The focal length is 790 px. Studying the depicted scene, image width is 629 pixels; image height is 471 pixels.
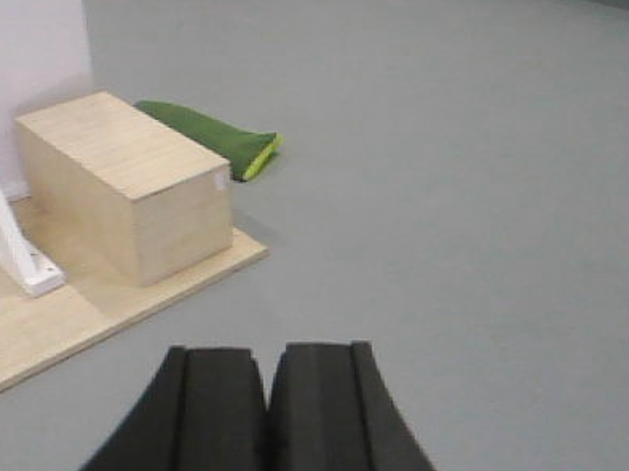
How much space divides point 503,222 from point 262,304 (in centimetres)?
61.5

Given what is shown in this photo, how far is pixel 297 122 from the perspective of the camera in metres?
2.228

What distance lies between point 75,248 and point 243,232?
36.3cm

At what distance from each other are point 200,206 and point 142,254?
0.150m

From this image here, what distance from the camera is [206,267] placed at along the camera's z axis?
62.97 inches

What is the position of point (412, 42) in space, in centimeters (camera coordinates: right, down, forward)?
(34.7, -68.6, 278.7)

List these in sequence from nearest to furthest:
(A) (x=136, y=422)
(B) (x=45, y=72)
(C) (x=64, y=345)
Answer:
(A) (x=136, y=422) → (C) (x=64, y=345) → (B) (x=45, y=72)

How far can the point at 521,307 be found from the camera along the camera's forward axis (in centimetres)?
156.4

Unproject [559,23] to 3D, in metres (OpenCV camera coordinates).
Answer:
(0.911, -0.795, 2.974)

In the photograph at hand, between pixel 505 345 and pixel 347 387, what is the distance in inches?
55.11

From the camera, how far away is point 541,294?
160.0 centimetres

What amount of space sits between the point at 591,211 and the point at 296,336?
0.826m

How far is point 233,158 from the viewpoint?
1.945 meters

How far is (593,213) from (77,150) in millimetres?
1167

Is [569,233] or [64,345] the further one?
[569,233]

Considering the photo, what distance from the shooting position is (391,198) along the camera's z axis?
6.201ft

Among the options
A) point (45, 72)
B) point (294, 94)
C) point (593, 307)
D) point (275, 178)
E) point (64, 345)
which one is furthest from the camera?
point (294, 94)

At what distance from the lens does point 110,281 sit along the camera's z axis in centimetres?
154.9

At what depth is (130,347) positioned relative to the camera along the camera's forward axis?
143.0 centimetres

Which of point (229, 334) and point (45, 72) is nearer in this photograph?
point (229, 334)

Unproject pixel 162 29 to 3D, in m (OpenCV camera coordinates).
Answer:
(-0.566, -0.767, 2.869)

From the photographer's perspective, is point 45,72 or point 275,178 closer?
point 45,72

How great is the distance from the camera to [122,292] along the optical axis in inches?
59.87
